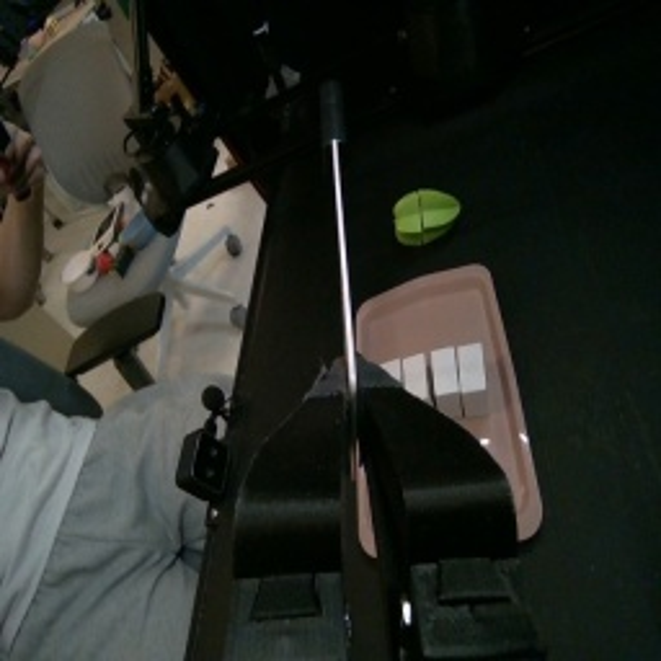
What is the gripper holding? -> It is holding a thin metal rod with a dark end.
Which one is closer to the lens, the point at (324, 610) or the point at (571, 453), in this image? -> The point at (324, 610)
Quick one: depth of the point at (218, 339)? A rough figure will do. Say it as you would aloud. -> One hundred twenty-nine centimetres
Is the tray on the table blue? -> No, the tray on the table is pink.
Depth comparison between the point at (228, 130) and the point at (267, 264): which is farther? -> The point at (228, 130)
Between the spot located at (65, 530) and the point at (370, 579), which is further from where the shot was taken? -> The spot located at (65, 530)
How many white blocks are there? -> There are four white blocks in view, one of them partly hidden.
